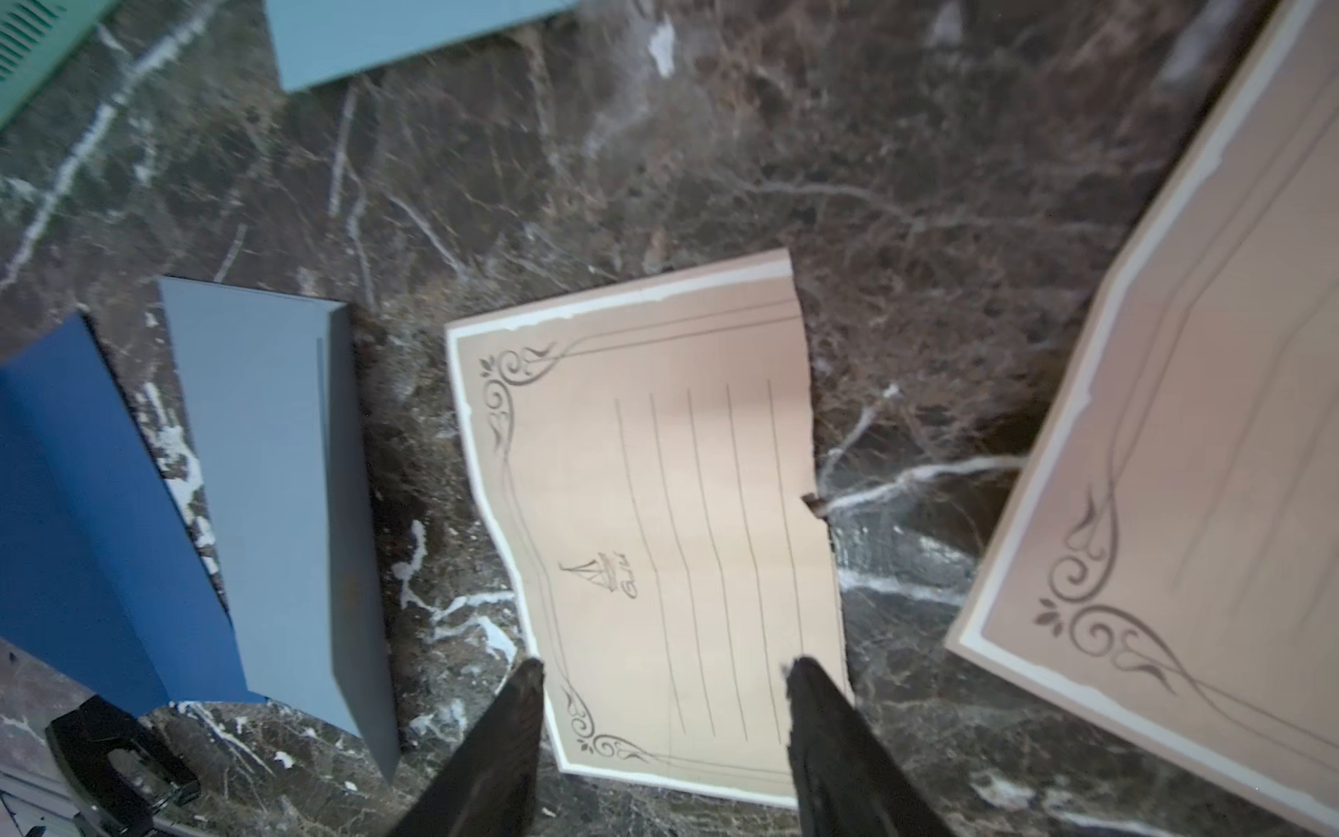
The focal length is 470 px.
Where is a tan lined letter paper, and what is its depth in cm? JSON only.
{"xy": [653, 522], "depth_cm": 16.3}
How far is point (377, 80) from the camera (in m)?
0.15
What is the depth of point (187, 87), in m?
0.18
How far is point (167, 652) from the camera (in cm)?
30.1
